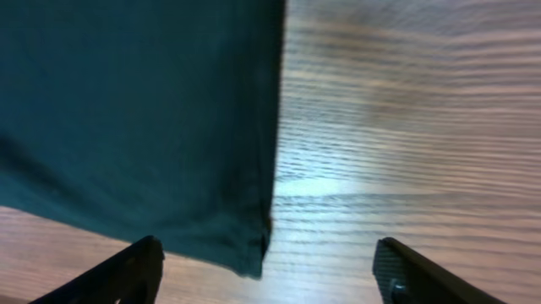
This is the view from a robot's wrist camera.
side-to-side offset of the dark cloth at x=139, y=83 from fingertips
left 2.6 inches
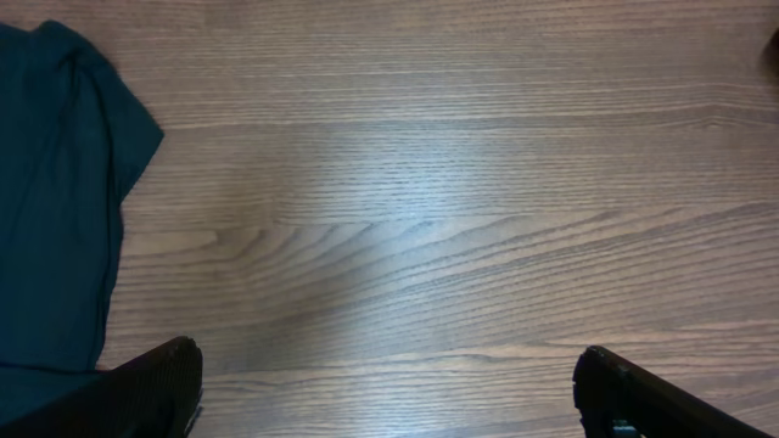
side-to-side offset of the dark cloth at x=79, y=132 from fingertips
left 9.3 inches
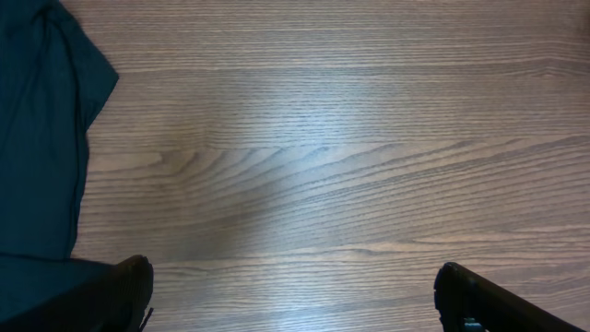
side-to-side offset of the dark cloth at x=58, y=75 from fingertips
left 9.1 inches
